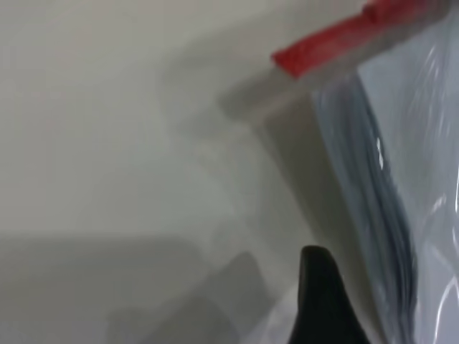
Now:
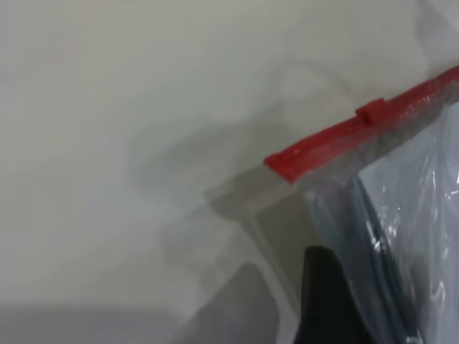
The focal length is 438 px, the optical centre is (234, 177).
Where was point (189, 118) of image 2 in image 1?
[217, 18]
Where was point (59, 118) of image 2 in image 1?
[99, 10]
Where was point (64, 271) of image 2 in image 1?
[106, 144]
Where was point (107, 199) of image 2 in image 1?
[142, 87]
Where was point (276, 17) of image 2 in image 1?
out of view
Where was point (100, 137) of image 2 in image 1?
[135, 31]
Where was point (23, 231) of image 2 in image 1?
[70, 107]
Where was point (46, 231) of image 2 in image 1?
[91, 109]
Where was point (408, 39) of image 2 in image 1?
out of view
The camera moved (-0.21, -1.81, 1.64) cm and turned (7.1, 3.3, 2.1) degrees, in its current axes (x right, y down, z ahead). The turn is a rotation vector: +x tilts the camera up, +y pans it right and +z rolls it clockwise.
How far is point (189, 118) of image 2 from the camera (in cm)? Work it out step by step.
Match in image 1: (217, 18)
Lens distortion: small
Without the rotation = (217, 18) rotated by (-7.1, -3.3, -2.1) degrees = (188, 78)
Shift in y = 78 - 118 = -40 px
Pixels from centre = 78 - 177 = -99 px
Depth = (focal length * move down - pixels from centre * move ahead) / shift = (438 * (-1.81) - (-99) * 1.64) / (-40) = (-792.78 - (-162.36)) / (-40) = -630.42 / (-40) = 15.8 cm
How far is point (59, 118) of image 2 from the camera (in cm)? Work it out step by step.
Match in image 1: (99, 10)
Lens distortion: small
Without the rotation = (99, 10) rotated by (-7.1, -3.3, -2.1) degrees = (72, 72)
Shift in y = 72 - 118 = -46 px
Pixels from centre = 72 - 177 = -105 px
Depth = (focal length * move down - pixels from centre * move ahead) / shift = (438 * (-1.81) - (-105) * 1.64) / (-46) = (-792.78 - (-172.2)) / (-46) = -620.58 / (-46) = 13.5 cm
